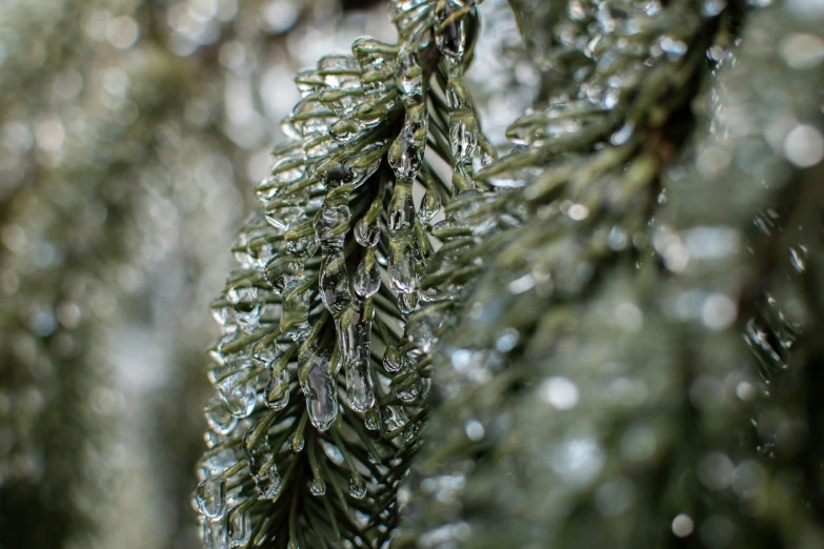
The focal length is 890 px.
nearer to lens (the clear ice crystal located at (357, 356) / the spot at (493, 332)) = The spot at (493, 332)
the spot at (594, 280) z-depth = 12.2 centimeters
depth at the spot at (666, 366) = 10.9 centimeters
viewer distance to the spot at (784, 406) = 11.5 centimeters
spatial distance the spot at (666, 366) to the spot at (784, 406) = 1.9 centimeters
